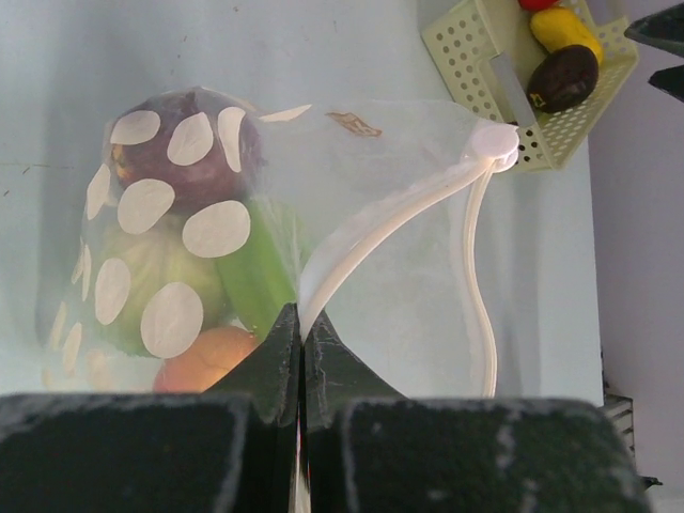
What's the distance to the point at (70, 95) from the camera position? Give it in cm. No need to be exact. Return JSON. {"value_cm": 30}
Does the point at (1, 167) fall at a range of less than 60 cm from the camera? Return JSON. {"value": true}
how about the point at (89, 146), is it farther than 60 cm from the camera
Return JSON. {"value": false}
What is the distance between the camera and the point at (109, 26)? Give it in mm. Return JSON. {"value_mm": 319}
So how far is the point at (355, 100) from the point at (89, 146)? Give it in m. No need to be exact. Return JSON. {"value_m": 0.25}
